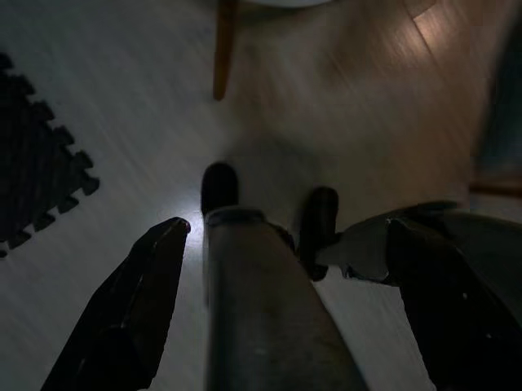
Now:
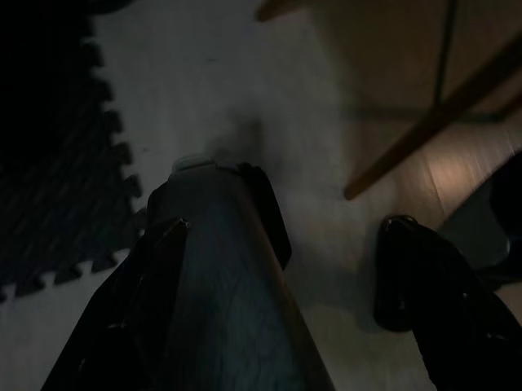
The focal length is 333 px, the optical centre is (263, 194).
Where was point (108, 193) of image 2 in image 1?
[44, 147]
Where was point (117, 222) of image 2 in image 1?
[63, 169]
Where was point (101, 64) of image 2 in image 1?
out of view
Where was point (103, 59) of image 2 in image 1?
out of view
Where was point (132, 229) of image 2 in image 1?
[78, 170]
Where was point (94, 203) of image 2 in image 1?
[36, 159]
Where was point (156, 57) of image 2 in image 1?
out of view
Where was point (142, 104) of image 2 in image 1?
[38, 59]
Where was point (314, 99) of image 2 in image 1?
out of view
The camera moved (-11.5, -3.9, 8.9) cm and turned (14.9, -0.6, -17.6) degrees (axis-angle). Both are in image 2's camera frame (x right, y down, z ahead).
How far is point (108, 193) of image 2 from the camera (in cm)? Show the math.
Match in image 1: (44, 147)
Lens distortion: small
Without the rotation = (44, 147) rotated by (-14.9, 0.6, 17.6) degrees = (65, 171)
Disparity in x = 65 - 108 = -43 px
Pixels from centre = 65 - 263 = -198 px
Depth = (focal length * move right - pixels from centre * move ahead) / disparity = (333 * (-11.5) - (-198) * 8.9) / (-43) = (-3829.5 - (-1762.2)) / (-43) = -2067.3 / (-43) = 48.1 cm
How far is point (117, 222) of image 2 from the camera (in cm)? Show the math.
Match in image 1: (63, 169)
Lens distortion: small
Without the rotation = (63, 169) rotated by (-14.9, 0.6, 17.6) degrees = (73, 196)
Disparity in x = 73 - 117 = -44 px
Pixels from centre = 73 - 263 = -190 px
Depth = (focal length * move right - pixels from centre * move ahead) / disparity = (333 * (-11.5) - (-190) * 8.9) / (-44) = (-3829.5 - (-1691)) / (-44) = -2138.5 / (-44) = 48.6 cm
